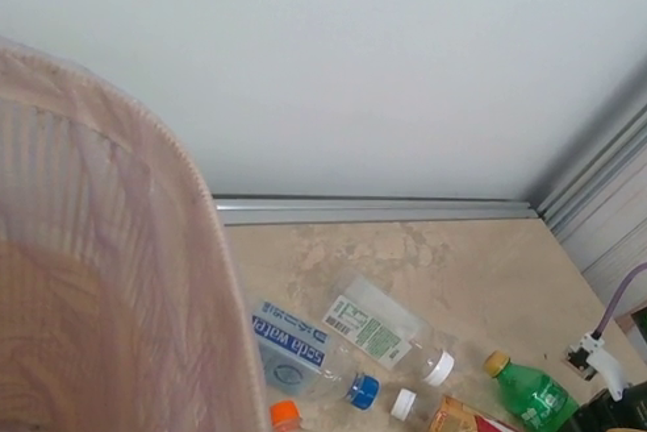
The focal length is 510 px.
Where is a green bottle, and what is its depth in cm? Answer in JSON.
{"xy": [534, 397], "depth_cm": 58.1}
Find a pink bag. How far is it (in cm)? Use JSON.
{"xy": [108, 336], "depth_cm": 28.3}
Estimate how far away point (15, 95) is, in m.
0.198
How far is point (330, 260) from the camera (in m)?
0.639
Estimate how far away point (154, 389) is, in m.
0.239
